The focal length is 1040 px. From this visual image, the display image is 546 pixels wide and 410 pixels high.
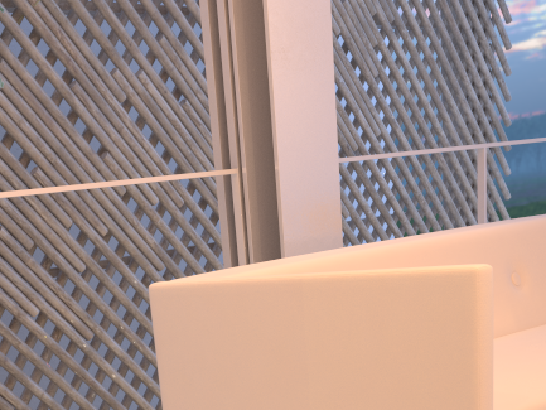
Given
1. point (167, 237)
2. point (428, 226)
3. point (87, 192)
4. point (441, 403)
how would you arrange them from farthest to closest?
point (428, 226), point (167, 237), point (87, 192), point (441, 403)

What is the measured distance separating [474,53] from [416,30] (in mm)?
526

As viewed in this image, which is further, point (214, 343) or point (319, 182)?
point (319, 182)

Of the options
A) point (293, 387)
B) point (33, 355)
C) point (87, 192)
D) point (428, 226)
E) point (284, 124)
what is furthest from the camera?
point (428, 226)

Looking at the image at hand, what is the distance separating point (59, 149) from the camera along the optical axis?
3.59 m

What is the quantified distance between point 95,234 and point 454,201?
2.60m

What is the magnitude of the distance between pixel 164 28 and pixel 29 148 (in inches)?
29.3

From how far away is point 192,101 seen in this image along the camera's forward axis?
4097 mm

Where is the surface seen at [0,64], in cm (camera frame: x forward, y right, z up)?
(345, -81, 39)

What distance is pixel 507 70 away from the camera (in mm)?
5886

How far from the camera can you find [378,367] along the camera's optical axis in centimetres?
112

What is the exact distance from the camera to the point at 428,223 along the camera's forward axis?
17.8 ft

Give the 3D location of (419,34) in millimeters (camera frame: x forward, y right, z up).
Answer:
(5263, 617, 658)

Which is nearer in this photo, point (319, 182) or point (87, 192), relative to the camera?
point (319, 182)

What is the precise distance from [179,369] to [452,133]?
4259 mm

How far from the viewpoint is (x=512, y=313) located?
5.48 feet

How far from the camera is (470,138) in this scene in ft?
18.4

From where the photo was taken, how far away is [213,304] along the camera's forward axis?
4.25ft

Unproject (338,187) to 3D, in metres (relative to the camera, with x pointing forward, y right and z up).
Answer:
(2.02, 0.11, 0.02)

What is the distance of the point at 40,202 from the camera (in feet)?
11.5

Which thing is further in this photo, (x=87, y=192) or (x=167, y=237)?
(x=167, y=237)

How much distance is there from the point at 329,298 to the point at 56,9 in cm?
266

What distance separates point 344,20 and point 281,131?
298 centimetres
